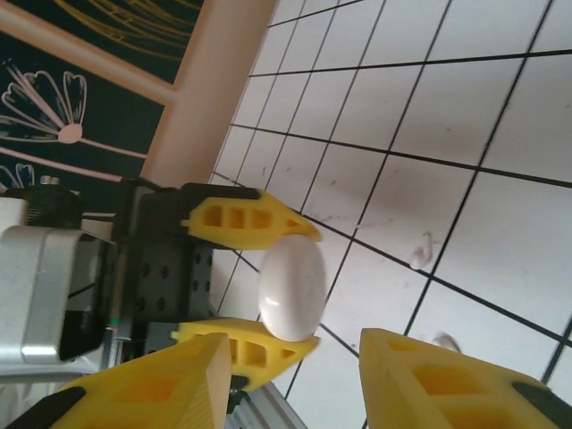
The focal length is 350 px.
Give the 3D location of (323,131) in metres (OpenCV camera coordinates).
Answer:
(0.051, -0.114, 0.468)

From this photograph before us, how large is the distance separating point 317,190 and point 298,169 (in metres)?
0.06

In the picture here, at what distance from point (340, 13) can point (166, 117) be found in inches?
15.11

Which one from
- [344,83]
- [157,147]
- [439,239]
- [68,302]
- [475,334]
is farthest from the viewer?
[157,147]

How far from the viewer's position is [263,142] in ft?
1.91

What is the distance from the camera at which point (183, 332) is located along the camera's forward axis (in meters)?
0.16

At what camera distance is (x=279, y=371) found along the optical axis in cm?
15.8

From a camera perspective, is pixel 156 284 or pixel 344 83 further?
pixel 344 83

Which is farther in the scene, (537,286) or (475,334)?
(475,334)

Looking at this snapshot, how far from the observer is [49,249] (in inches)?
4.26

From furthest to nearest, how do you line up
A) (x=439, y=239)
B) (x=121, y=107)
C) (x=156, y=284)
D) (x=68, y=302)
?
(x=121, y=107)
(x=439, y=239)
(x=156, y=284)
(x=68, y=302)

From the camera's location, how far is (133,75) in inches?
25.64

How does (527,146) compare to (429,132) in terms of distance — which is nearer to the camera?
(527,146)

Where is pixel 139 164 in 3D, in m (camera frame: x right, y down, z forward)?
(-0.290, -0.106, 0.700)

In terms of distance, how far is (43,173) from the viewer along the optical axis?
24.41 inches

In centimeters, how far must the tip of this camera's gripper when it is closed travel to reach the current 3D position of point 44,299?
7.7

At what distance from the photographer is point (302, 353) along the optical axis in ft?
0.52

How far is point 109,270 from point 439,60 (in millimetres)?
359

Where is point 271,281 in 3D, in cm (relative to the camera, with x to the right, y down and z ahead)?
(-0.6, 2.7, 15.1)

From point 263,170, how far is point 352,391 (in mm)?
346

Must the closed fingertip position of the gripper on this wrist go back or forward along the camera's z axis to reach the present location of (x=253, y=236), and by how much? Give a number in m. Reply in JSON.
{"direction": "forward", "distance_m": 0.077}

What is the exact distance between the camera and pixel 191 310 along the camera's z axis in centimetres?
19.8

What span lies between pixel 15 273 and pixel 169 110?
655mm

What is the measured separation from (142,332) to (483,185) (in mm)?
275

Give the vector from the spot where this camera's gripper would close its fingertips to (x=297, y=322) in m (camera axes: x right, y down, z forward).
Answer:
(0.003, 0.010, 0.058)

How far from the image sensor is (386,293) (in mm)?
335

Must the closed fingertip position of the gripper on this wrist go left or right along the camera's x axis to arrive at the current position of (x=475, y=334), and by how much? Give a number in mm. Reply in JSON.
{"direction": "right", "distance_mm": 142}
